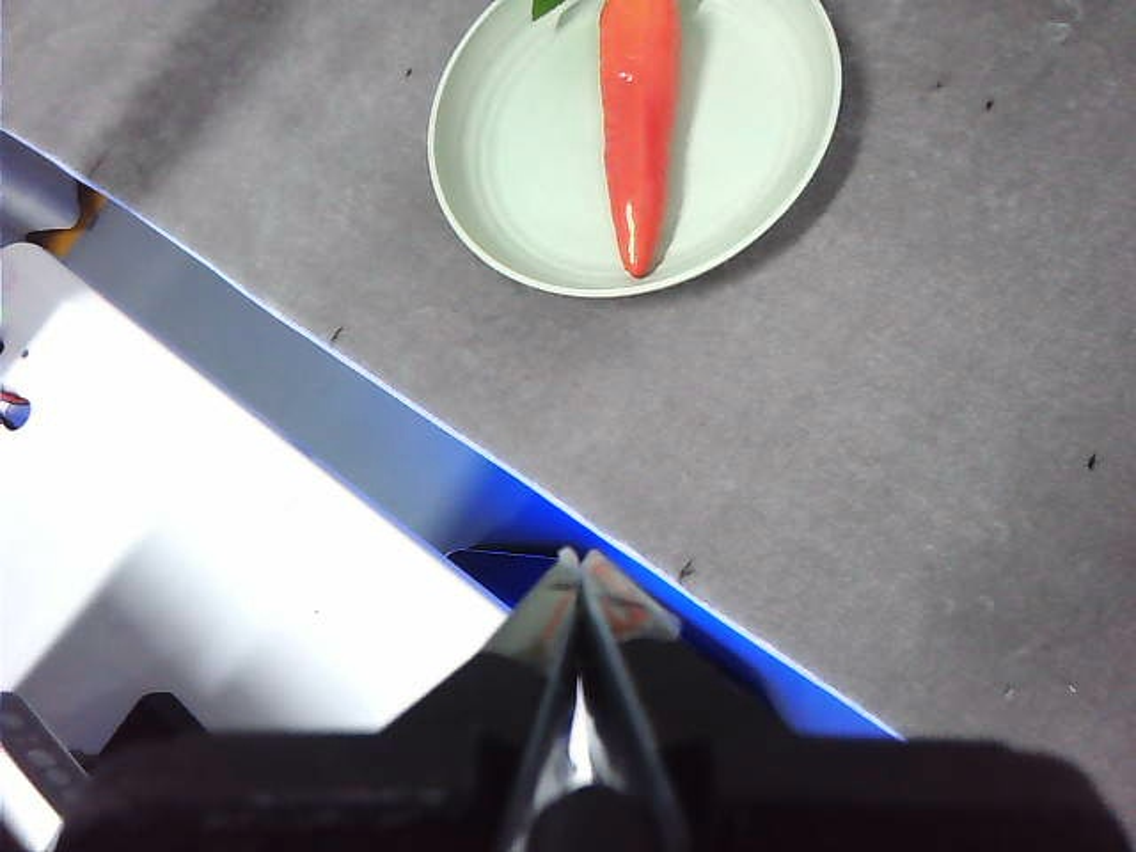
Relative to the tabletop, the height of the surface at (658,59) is 3.3 cm.
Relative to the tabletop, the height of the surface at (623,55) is 3.7 cm.
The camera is 34.2 cm above the tabletop.
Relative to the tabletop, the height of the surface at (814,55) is 1.6 cm.
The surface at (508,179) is 0.0 cm above the tabletop.
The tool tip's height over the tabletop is 21.1 cm.
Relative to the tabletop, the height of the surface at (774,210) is 1.7 cm.
